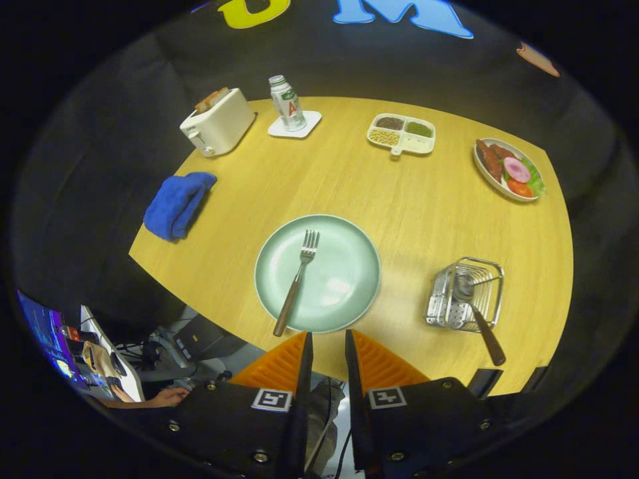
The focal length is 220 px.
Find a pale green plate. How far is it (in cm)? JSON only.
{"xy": [345, 266], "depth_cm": 35.3}
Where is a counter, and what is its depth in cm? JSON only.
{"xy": [413, 205], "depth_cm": 37.8}
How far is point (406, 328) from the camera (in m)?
0.302
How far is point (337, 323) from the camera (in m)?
0.306
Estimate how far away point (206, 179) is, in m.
0.468
